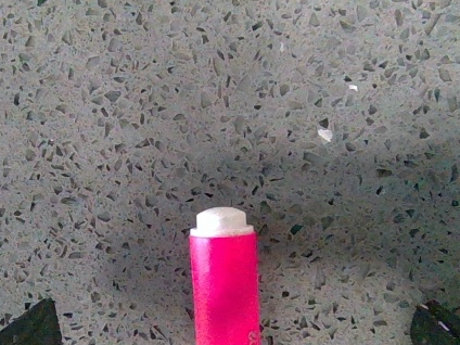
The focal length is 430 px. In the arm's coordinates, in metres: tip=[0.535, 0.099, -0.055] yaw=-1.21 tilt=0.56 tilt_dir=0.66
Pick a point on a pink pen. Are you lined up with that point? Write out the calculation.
Pink pen: pixel (228, 342)
Going straight down, the gripper lands at: (226, 313)
Offset right in the picture ≈ 0.001 m
Offset up in the picture ≈ -0.006 m
Picture right, in the arm's axes = (cos(yaw), sin(yaw)) = (cos(-1.21), sin(-1.21)) = (0.353, -0.936)
Picture up, in the arm's axes = (-sin(yaw), cos(yaw)) = (0.936, 0.353)
Move = offset right × picture right + offset up × picture up = 0.001 × (0.353, -0.936) + (-0.006) × (0.936, 0.353) = (-0.005, -0.003) m
New position = tip + move = (0.535, 0.099) + (-0.005, -0.003) = (0.530, 0.096) m
Distance to move = √((-0.005)² + (-0.003)²) = 0.006 m
Lined up (within 0.02 m)? 0.006 < 0.02, so yes
